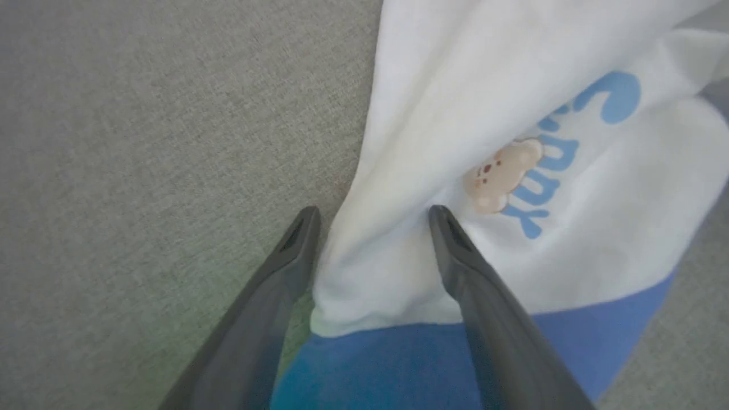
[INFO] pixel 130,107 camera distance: 4.1 inches
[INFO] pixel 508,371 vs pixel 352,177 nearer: Pixel 508,371
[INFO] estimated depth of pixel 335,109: 4.3 inches
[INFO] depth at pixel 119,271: 3.6 inches
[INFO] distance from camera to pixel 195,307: 3.5 inches
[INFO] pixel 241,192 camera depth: 3.9 inches
